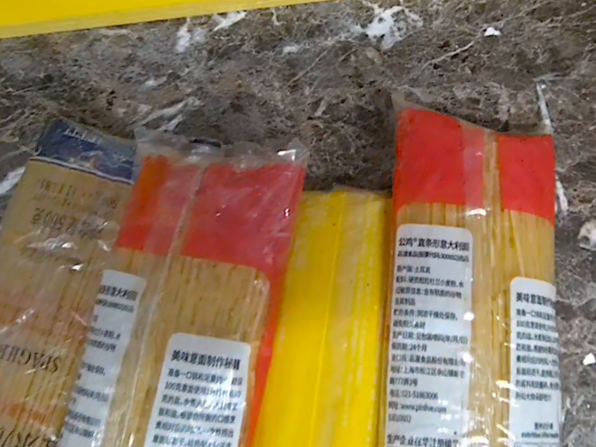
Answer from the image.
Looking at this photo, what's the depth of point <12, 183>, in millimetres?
It's roughly 345 mm from the lens.
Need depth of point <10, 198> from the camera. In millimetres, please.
Estimated at 342 mm.
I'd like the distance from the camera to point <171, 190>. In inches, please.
Maybe 11.0 in.
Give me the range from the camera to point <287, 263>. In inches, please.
Its depth is about 10.9 in.
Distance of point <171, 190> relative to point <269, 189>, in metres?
My estimate is 0.044 m.
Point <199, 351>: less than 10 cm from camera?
no
